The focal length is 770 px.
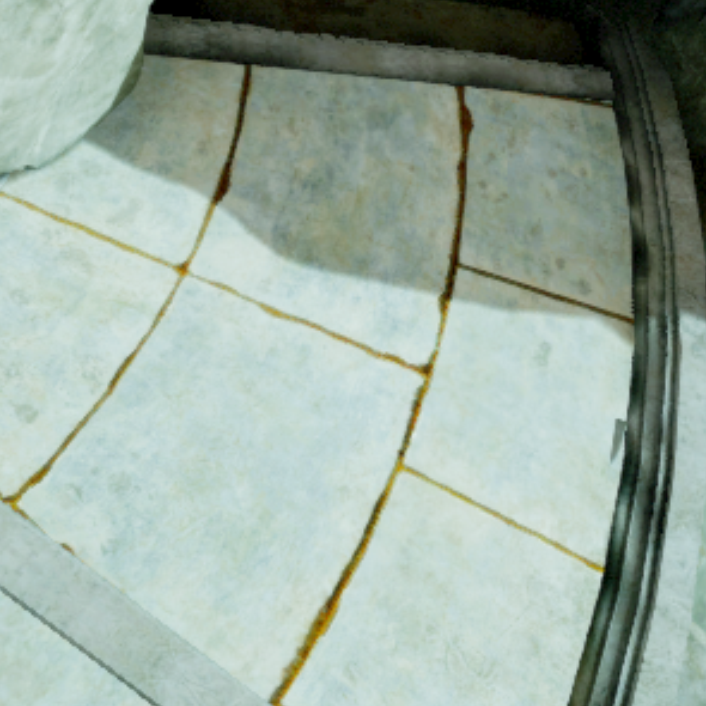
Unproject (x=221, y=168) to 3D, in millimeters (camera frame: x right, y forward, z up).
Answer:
(-740, 4302, 1065)

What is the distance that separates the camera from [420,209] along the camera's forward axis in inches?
181

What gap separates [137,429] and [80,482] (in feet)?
1.04

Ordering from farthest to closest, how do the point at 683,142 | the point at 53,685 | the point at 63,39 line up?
the point at 683,142 → the point at 53,685 → the point at 63,39

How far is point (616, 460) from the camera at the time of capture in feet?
14.8

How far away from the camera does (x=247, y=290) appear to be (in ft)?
13.7

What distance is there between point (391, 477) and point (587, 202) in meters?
2.30

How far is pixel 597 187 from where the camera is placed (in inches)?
198

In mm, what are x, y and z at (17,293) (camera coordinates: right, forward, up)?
(-1595, 3848, 325)

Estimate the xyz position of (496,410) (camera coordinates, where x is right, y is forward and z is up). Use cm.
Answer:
(82, 439, -29)

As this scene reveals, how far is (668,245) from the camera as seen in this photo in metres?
4.89

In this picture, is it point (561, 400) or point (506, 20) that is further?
point (506, 20)

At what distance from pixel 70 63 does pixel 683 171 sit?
3.98 meters

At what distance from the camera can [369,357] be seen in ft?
14.0

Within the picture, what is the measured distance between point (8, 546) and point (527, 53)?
443cm

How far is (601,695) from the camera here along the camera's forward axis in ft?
13.3

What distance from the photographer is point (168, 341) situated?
3.99m

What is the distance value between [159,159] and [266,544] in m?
2.08

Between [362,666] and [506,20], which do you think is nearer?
[362,666]

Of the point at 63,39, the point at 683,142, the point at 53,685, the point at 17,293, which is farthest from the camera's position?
the point at 683,142

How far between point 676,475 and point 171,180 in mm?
3255

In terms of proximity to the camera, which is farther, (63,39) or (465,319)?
(465,319)

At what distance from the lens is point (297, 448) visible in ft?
13.2
